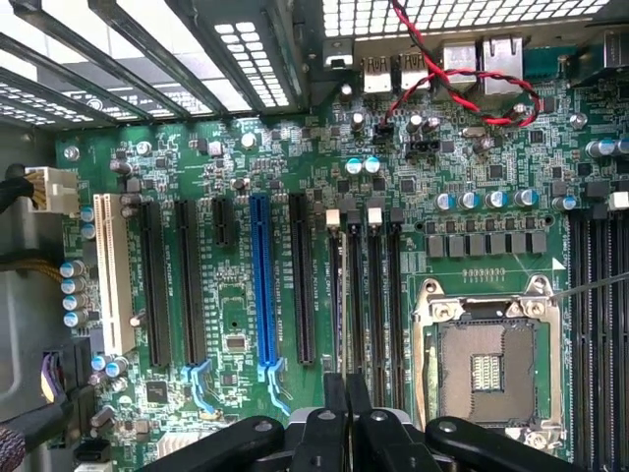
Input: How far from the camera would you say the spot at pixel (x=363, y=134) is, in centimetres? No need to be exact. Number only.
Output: 20
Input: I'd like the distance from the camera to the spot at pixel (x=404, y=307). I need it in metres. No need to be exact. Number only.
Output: 0.21
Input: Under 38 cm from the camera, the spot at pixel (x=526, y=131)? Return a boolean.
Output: True
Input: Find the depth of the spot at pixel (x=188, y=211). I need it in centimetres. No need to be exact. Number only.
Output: 20
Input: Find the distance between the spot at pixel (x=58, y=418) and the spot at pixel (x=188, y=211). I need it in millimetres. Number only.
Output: 109
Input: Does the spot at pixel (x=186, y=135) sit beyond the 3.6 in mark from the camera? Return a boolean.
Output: True
